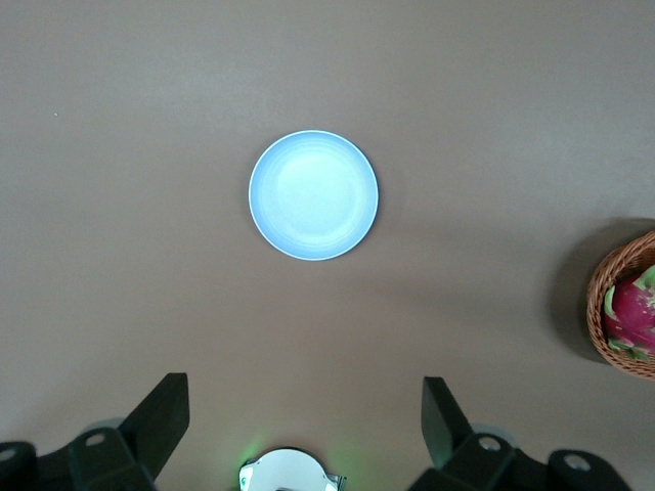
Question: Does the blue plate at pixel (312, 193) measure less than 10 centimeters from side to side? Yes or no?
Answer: no

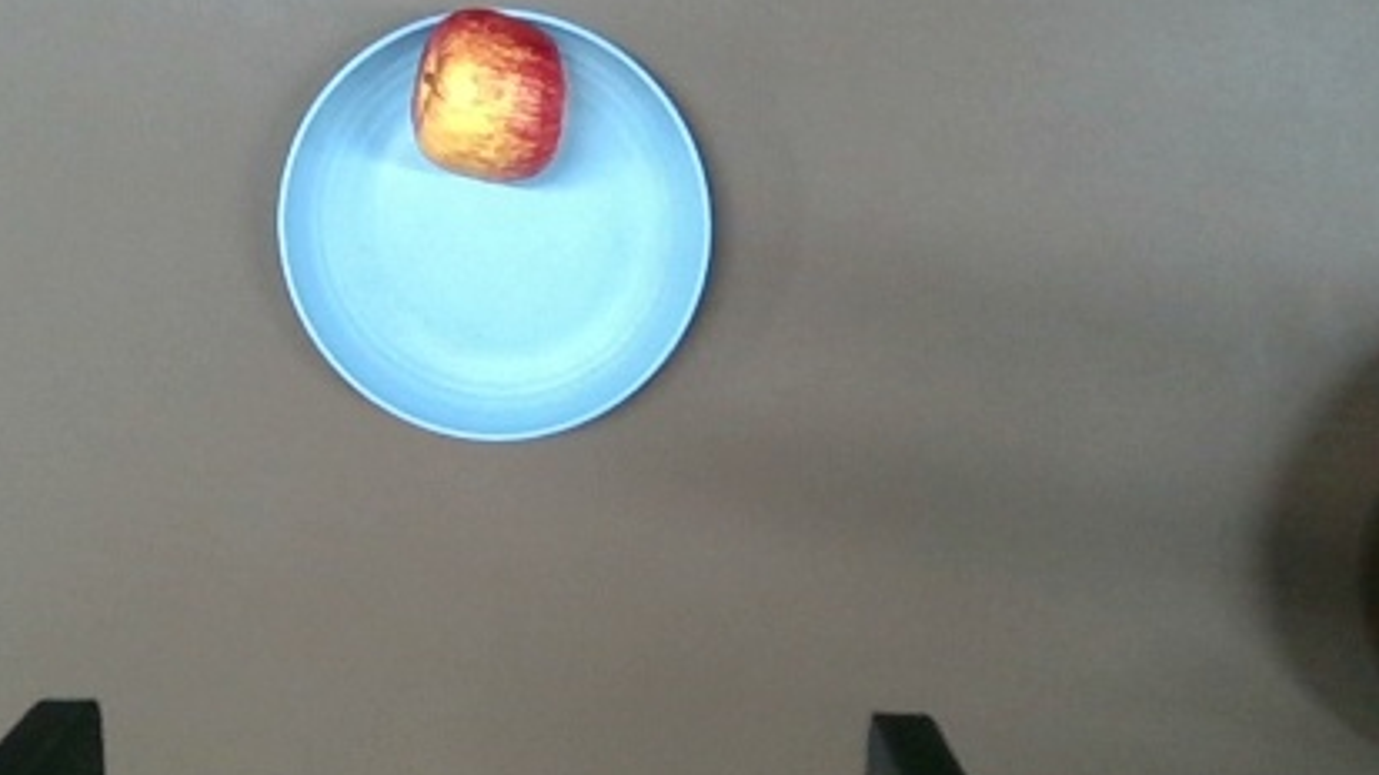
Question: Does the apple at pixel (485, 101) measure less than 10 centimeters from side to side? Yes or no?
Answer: yes

